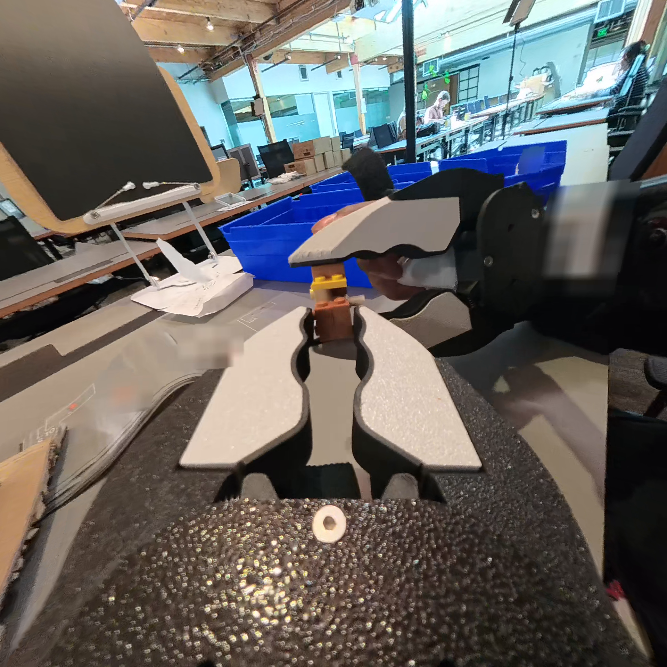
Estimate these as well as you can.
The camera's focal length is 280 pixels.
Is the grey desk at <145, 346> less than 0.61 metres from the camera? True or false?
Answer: True
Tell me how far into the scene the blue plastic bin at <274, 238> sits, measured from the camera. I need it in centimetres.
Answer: I'd say 43.3 centimetres.
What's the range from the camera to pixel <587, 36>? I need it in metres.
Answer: The camera is 4.133 metres from pixel <587, 36>.
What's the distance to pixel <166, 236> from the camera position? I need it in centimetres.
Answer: Estimated at 159.8 centimetres.
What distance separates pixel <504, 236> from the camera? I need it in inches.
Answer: 6.0 inches from the camera.
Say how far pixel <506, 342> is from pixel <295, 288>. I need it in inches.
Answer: Just about 12.2 inches.
